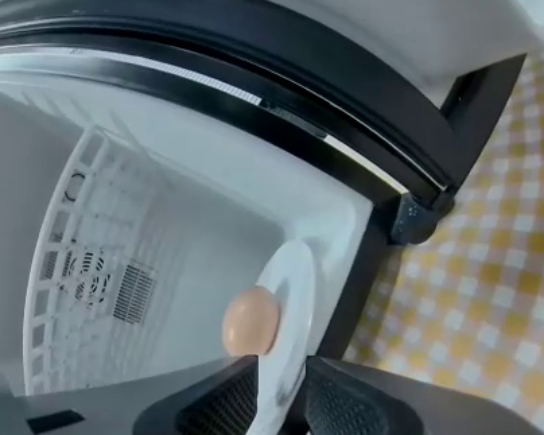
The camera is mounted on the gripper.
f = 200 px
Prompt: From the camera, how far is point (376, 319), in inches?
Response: About 4.9in.

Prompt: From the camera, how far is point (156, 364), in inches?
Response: About 9.8in.

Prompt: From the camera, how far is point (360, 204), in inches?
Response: About 4.9in.

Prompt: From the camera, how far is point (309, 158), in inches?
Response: About 4.8in.

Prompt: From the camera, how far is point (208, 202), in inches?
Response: About 10.7in.

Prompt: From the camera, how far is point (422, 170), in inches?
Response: About 3.4in.

